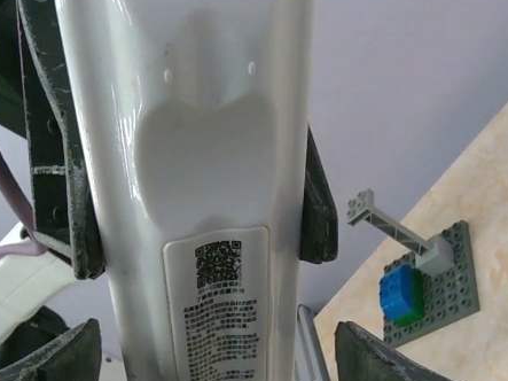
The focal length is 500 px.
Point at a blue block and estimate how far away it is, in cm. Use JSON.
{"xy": [400, 300], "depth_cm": 56.3}
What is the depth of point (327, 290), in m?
0.822
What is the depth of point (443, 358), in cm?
52.2
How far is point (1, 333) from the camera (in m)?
0.417
